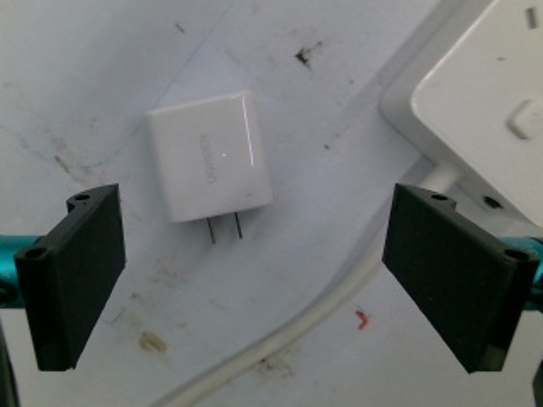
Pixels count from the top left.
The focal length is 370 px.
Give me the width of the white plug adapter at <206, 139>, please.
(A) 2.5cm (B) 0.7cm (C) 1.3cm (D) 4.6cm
D

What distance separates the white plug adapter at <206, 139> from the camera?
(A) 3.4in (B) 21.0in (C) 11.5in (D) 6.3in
D

